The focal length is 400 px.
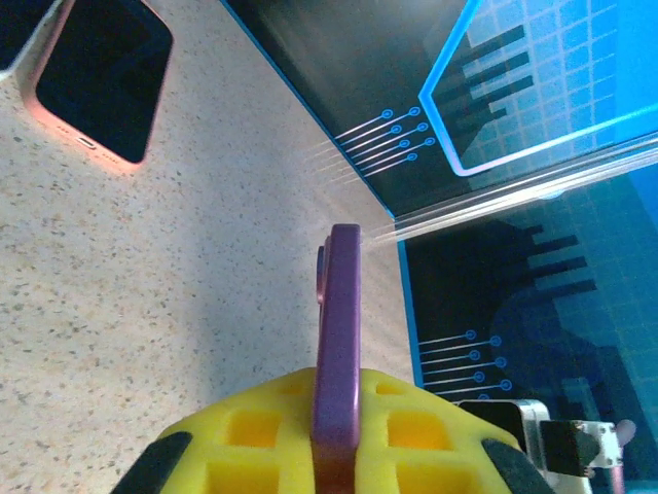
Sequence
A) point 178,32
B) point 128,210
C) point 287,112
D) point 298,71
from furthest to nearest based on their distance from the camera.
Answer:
point 298,71, point 287,112, point 178,32, point 128,210

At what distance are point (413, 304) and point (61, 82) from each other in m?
0.69

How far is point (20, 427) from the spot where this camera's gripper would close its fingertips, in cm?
16.9

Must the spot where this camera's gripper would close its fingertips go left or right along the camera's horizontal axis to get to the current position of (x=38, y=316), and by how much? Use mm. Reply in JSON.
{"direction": "left", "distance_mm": 144}

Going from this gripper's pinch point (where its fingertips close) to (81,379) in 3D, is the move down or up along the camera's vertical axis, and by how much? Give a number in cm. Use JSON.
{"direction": "down", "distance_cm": 3.4}

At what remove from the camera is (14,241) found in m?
0.20

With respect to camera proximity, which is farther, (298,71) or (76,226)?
(298,71)

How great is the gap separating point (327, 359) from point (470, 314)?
715 millimetres

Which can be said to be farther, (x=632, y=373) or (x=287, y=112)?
(x=632, y=373)

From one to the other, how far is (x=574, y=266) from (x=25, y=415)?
2.443 ft

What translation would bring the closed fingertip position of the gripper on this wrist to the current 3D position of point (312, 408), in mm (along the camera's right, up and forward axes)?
(-4, 5, -21)

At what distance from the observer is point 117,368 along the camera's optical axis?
0.731 feet

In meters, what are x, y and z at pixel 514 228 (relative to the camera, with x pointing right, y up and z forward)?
(0.353, 0.033, 0.758)

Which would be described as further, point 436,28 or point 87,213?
point 436,28

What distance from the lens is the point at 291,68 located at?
1.849 ft

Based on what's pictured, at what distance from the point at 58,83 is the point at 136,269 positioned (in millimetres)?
116

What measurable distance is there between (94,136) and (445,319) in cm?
65.7

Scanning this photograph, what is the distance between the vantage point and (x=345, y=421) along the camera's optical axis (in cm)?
6.4

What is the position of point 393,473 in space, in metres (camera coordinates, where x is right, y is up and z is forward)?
(0.009, -0.032, 0.055)

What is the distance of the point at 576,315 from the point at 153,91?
671 mm

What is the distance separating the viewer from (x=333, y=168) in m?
0.60

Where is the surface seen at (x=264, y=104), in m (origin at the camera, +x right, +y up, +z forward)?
(-0.075, 0.165, 0.466)

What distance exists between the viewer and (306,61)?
21.86 inches

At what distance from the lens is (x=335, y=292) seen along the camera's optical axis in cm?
8.3

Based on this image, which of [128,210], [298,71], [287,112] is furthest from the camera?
[298,71]

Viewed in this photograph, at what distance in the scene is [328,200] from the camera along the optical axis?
55.1cm

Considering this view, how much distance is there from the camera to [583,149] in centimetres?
70.4
